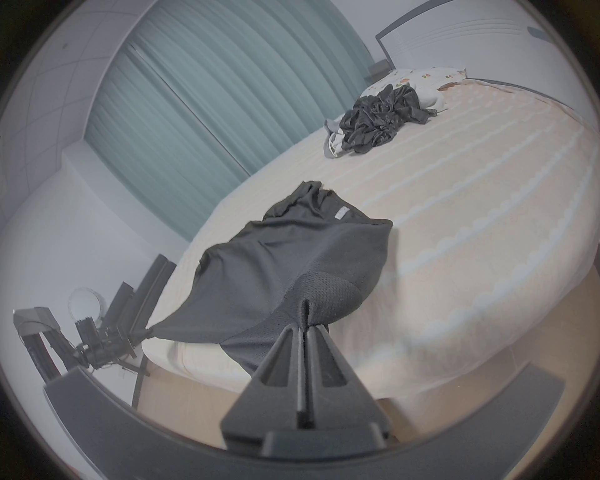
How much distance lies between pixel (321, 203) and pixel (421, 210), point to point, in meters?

0.206 m

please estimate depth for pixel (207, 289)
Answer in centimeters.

41.1 cm

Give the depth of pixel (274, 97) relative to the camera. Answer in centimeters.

118.1 cm

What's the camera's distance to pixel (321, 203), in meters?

0.355 m

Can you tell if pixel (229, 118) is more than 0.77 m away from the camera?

Yes

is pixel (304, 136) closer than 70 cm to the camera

No

